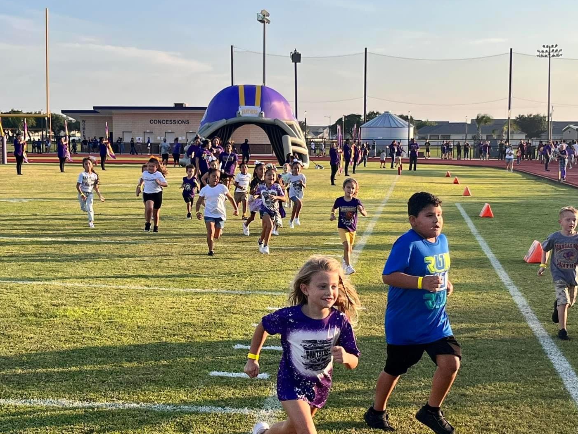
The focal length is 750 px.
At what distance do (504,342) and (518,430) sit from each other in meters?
2.34

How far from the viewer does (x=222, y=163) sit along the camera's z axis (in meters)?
25.0

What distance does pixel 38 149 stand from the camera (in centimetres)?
6801

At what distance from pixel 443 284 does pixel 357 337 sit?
2.58 meters

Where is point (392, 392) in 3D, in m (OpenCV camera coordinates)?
(0.84, 1.43, 6.02)

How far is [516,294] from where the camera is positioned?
972 cm

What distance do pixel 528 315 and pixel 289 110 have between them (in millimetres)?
42892

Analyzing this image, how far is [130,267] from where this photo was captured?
11.5 meters

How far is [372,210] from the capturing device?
20.7 meters

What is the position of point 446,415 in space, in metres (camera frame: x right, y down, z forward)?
(1.17, 1.48, 5.50)

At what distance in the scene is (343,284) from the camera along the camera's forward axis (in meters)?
4.40

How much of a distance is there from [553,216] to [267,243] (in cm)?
995

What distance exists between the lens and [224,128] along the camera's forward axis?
4831 centimetres

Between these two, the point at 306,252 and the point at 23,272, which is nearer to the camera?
the point at 23,272

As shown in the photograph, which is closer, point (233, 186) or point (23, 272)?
point (23, 272)

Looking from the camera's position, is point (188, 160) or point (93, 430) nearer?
point (93, 430)

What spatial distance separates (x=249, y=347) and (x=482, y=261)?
6.41m

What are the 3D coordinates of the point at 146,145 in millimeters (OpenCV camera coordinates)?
(-13352, -6670, 70500)

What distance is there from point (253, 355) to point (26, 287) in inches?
247

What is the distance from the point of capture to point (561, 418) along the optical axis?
17.7ft

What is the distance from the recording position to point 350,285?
452 cm

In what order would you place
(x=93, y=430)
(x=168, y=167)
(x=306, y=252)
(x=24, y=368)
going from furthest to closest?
1. (x=168, y=167)
2. (x=306, y=252)
3. (x=24, y=368)
4. (x=93, y=430)

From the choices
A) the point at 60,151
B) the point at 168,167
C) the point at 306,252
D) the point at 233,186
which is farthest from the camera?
the point at 168,167
